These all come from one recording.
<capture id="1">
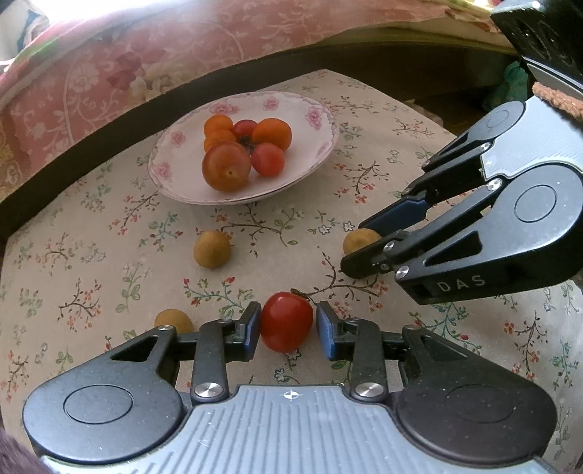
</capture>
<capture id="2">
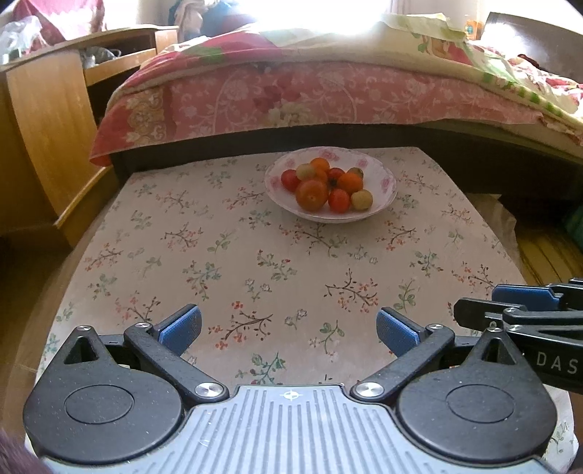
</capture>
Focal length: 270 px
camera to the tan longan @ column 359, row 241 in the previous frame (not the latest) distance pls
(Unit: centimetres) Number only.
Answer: 15.1
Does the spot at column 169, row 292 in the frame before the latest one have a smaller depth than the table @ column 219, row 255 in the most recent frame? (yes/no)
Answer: yes
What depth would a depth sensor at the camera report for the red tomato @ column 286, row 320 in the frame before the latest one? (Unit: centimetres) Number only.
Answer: 12.0
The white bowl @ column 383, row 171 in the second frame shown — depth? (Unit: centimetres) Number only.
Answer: 32.2
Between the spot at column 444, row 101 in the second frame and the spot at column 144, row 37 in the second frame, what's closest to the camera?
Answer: spot at column 444, row 101 in the second frame
